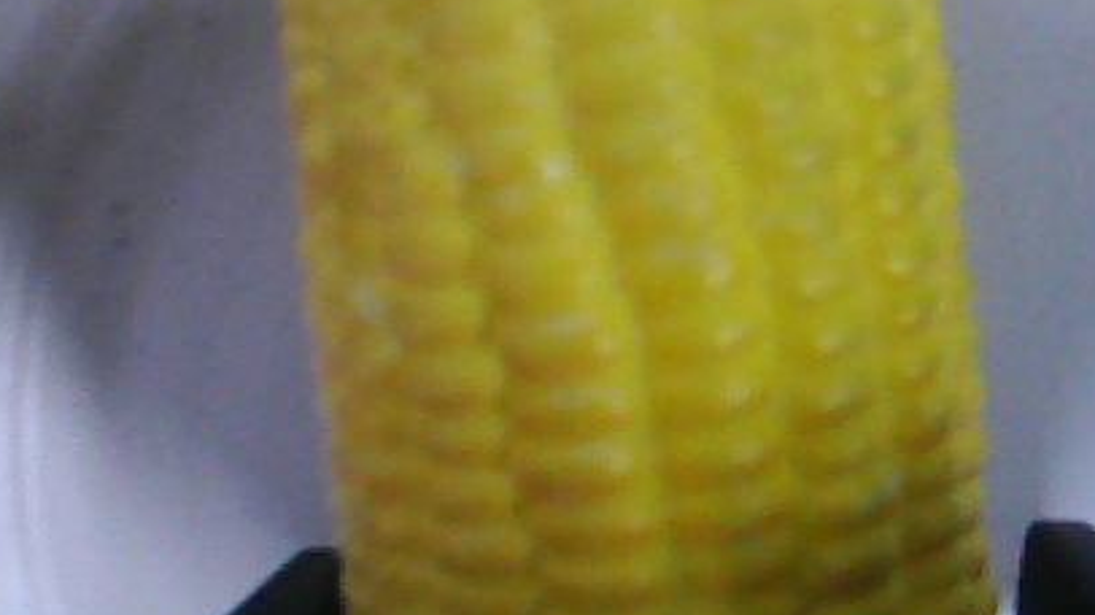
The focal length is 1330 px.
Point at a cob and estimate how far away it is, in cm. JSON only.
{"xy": [643, 400], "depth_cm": 8.4}
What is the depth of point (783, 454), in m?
0.084
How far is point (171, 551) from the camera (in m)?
0.136
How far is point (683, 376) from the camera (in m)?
0.084
